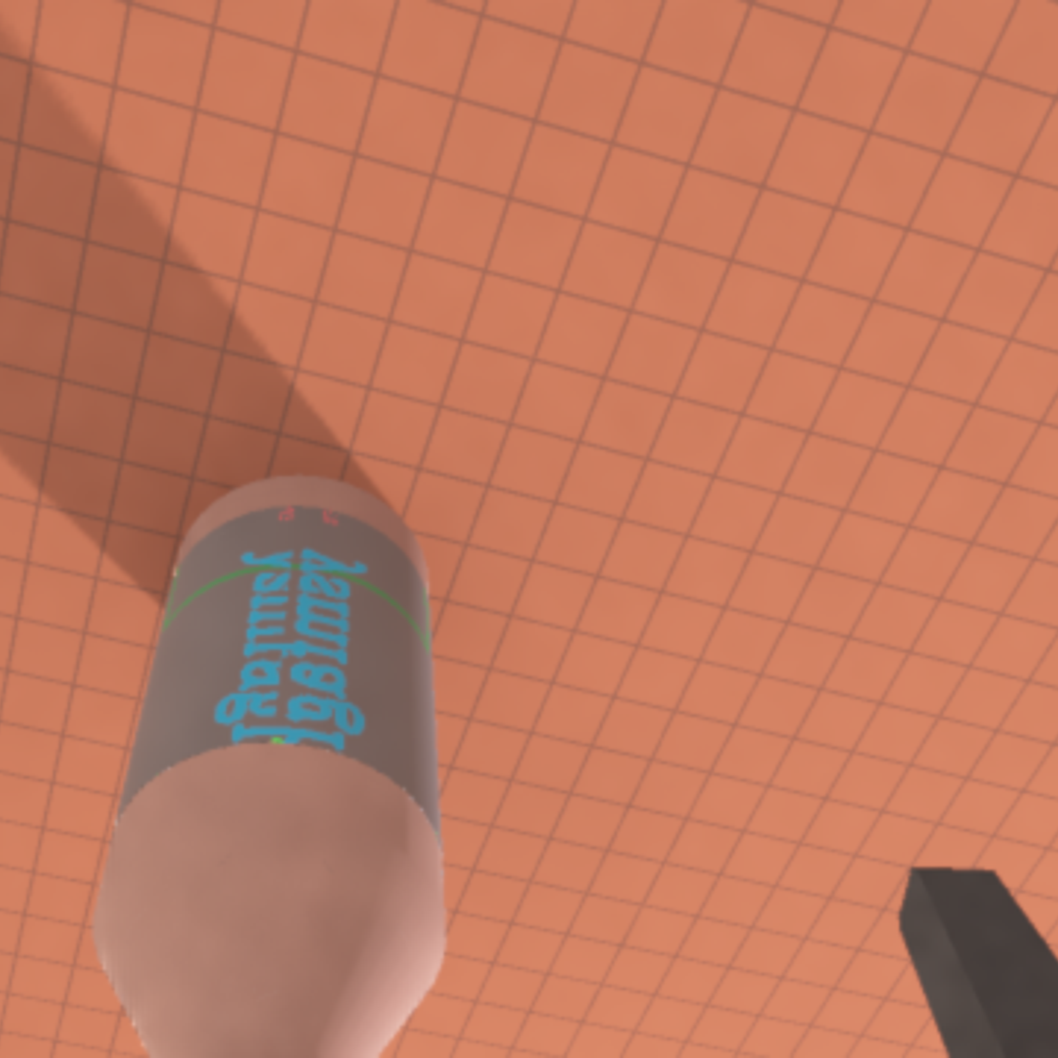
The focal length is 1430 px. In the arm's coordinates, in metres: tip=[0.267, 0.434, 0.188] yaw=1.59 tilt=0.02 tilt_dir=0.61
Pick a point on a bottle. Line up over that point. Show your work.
Bottle: at (280, 789)
Spot straight below the gripper: (350, 170)
Error right in the image ≈ -0.009 m
Error up in the image ≈ -0.075 m
Image right, in the arm's axes = (cos(yaw), sin(yaw)) = (cos(1.59), sin(1.59)) = (-0.019, 1.000)
Image up, in the arm's axes = (-sin(yaw), cos(yaw)) = (-1.000, -0.019)
Move = error right * image right + error up * image up = -0.009 * (-0.019, 1.000) + (-0.075) * (-1.000, -0.019) = (0.075, -0.008) m
New position = tip + move = (0.267, 0.434) + (0.075, -0.008) = (0.342, 0.426) m
Length of the move = sqrt(0.075^2 + (-0.008)^2) = 0.075 m
Lined up already (within 0.02 m)? 0.075 >= 0.02, so no
